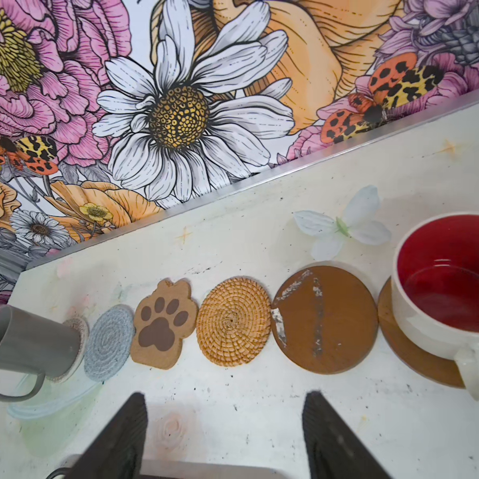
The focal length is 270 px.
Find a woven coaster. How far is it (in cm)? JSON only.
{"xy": [236, 315], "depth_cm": 34.3}
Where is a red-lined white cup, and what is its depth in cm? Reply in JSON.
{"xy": [472, 273], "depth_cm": 22.7}
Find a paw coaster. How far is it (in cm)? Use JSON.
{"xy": [166, 311], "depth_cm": 39.9}
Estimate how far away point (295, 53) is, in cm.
32.5
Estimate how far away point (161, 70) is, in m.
0.342
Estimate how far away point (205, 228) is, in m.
0.451
